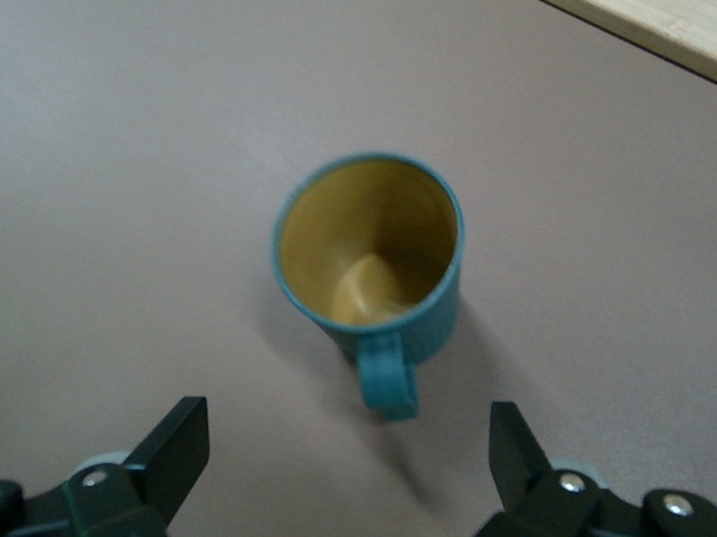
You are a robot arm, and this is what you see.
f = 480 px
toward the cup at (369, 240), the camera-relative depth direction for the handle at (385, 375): farther
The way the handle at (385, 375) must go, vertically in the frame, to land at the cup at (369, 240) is up.
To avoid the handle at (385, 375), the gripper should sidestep left.
